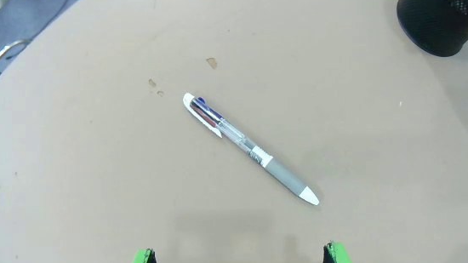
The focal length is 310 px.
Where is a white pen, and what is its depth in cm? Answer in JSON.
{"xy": [251, 149], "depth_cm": 24.3}
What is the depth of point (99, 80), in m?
0.28
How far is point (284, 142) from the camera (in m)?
0.25
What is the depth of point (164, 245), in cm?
25.2
